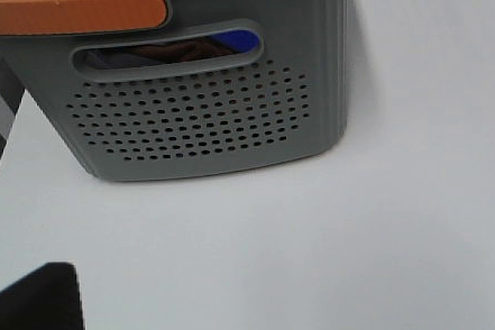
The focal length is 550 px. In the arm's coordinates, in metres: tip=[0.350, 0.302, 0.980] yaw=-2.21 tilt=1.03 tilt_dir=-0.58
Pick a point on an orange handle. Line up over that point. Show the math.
Orange handle: pixel (49, 9)
Spot straight below the gripper: below the image
Gap right in the image ≈ -0.146 m
Gap up in the image ≈ 0.207 m
Image right, in the arm's axes = (cos(yaw), sin(yaw)) = (cos(-2.21), sin(-2.21)) = (-0.597, -0.803)
Image up, in the arm's axes = (-sin(yaw), cos(yaw)) = (0.803, -0.597)
Move = gap right * image right + gap up * image up = -0.146 * (-0.597, -0.803) + 0.207 * (0.803, -0.597) = (0.253, -0.006) m
Goal = tip + move = (0.350, 0.302) + (0.253, -0.006) = (0.603, 0.296) m
Distance to move = sqrt(0.253^2 + (-0.006)^2) = 0.253 m
Lined up to begin with (within 0.02 m)? 0.253 >= 0.02, so no
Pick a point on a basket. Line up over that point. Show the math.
Basket: pixel (213, 116)
Spot straight below the gripper: below the image
Gap right in the image ≈ -0.077 m
Gap up in the image ≈ 0.222 m
Image right, in the arm's axes = (cos(yaw), sin(yaw)) = (cos(-2.21), sin(-2.21)) = (-0.597, -0.803)
Image up, in the arm's axes = (-sin(yaw), cos(yaw)) = (0.803, -0.597)
Move = gap right * image right + gap up * image up = -0.077 * (-0.597, -0.803) + 0.222 * (0.803, -0.597) = (0.224, -0.071) m
Goal = tip + move = (0.350, 0.302) + (0.224, -0.071) = (0.574, 0.231) m
Distance to move = sqrt(0.224^2 + (-0.071)^2) = 0.235 m
Lined up to begin with (within 0.02 m)? 0.235 >= 0.02, so no
